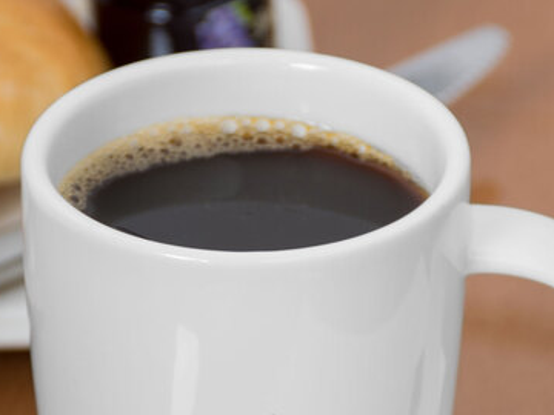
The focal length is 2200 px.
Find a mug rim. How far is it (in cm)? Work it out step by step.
Pixel: (234, 57)
Opposite edges: (22, 152), (468, 156)
Apparent span = √((468 - 22)² + (156 - 152)²) = 446 px
Actual span ≈ 8.3 cm
Depth = focal length × actual span / apparent span = 2200 × 8.3 / 446 = 40.9 cm
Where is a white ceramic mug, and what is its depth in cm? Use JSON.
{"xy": [280, 412], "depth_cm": 39.9}
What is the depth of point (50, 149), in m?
0.41
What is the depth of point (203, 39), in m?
0.63
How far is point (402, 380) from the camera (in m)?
0.41
